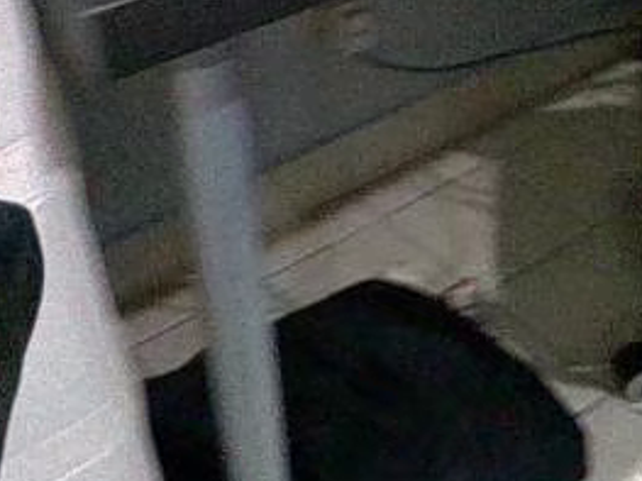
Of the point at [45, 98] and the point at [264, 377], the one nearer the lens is the point at [45, 98].
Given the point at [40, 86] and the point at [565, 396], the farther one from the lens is the point at [565, 396].
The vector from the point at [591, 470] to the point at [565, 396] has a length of 10 cm.
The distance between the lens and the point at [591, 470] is 101 cm.
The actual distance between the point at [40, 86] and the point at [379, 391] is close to 64 cm.
